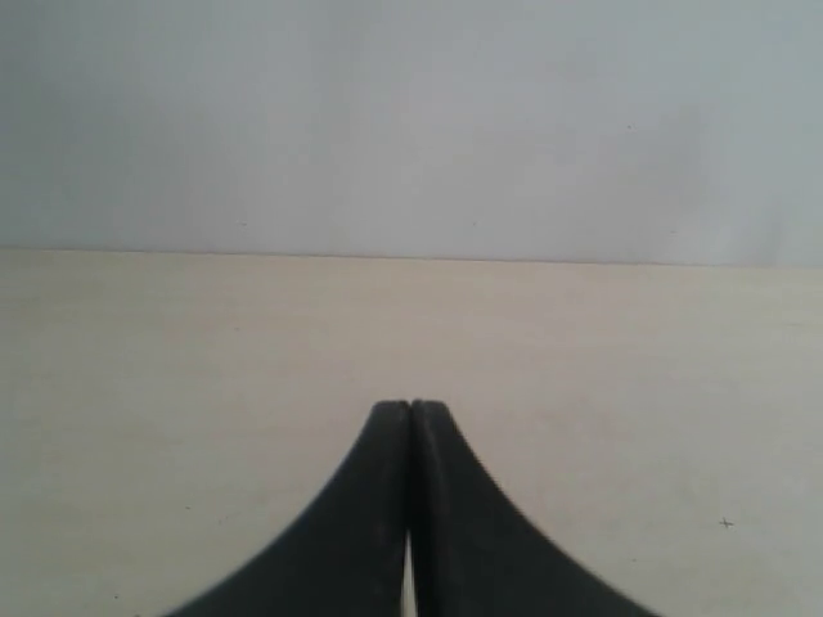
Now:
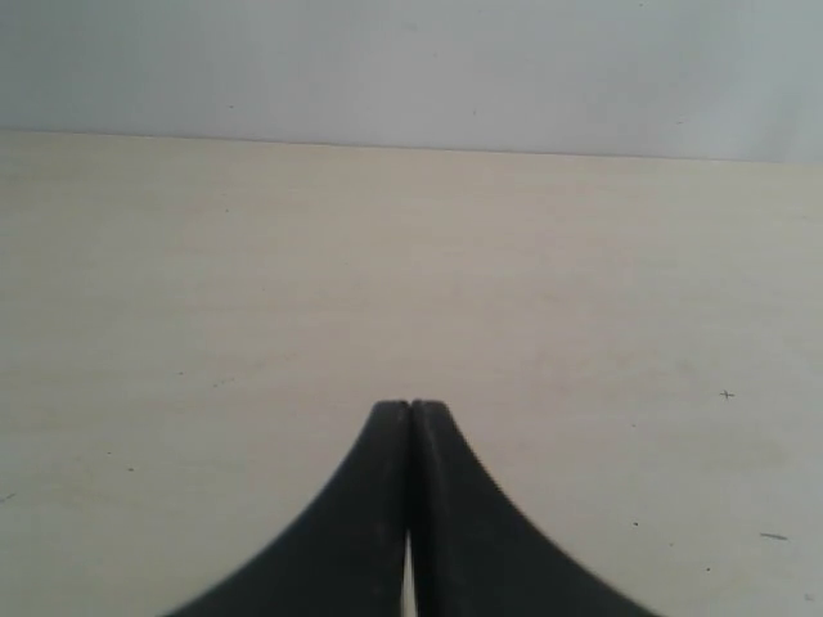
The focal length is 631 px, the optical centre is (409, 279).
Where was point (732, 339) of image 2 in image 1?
[729, 462]
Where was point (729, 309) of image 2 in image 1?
[725, 428]
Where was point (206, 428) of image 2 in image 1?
[209, 568]
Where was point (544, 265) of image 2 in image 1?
[542, 383]
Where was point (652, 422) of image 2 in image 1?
[652, 555]
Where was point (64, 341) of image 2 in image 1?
[75, 473]
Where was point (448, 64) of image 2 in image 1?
[446, 185]
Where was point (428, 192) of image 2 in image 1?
[429, 306]
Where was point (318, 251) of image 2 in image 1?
[322, 371]
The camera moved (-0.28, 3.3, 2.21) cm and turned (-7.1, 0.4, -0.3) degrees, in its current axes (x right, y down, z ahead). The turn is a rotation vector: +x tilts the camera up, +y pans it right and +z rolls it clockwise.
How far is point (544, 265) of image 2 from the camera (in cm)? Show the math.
Same point in image 1: (542, 383)
Lens distortion: small
Without the rotation = (542, 383) rotated by (7.1, -0.4, 0.3) degrees = (535, 304)
Disparity in y = 304 − 265 = 39 px
Pixels from centre = 304 − 279 = 25 px
Depth = (focal length × move down − pixels from centre × move ahead) / disparity = (631 × 3.3 − 25 × 2.21) / 39 = (2082.3 − 55.25) / 39 = 2027.05 / 39 = 52.0 cm
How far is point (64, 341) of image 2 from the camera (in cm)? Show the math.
Same point in image 1: (75, 473)
Lens distortion: small
Without the rotation = (75, 473) rotated by (7.1, -0.4, 0.3) degrees = (78, 389)
Disparity in y = 389 − 341 = 48 px
Pixels from centre = 389 − 279 = 110 px
Depth = (focal length × move down − pixels from centre × move ahead) / disparity = (631 × 3.3 − 110 × 2.21) / 48 = (2082.3 − 243.1) / 48 = 1839.2 / 48 = 38.3 cm
